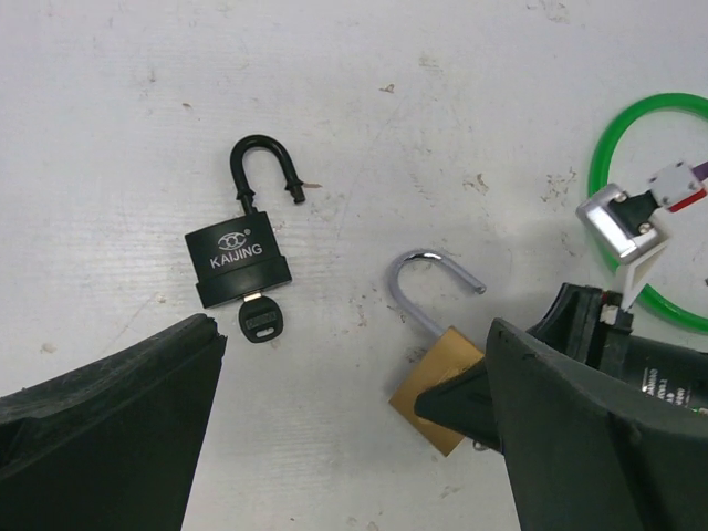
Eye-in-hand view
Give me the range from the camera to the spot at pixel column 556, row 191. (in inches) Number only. 14.5
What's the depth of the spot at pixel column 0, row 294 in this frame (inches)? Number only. 11.5
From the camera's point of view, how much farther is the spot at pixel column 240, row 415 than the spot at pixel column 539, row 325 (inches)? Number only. 2.3
